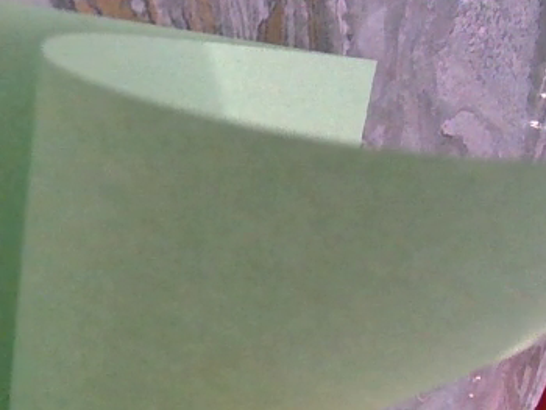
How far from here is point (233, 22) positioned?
0.07 m

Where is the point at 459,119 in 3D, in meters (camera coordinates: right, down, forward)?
(0.042, -0.019, 0.143)

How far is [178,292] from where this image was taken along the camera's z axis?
5.6 centimetres

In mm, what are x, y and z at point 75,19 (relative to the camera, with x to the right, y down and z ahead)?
(-17, -16, 53)

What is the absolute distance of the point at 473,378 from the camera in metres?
0.23

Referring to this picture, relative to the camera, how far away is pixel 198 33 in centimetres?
6.7

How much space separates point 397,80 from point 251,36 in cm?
4.3

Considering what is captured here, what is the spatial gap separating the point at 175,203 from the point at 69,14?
0.060 ft

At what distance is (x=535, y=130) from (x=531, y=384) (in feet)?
0.70

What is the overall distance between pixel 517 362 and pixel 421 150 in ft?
0.71

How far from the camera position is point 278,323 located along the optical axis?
61 millimetres

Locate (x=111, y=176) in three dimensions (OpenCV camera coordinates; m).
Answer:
(-0.014, -0.002, 0.052)

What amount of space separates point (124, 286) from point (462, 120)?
4.32 inches

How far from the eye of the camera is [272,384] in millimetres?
65

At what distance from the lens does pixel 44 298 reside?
0.05 m

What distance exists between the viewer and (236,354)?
0.06 metres

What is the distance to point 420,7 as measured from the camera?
0.11 metres
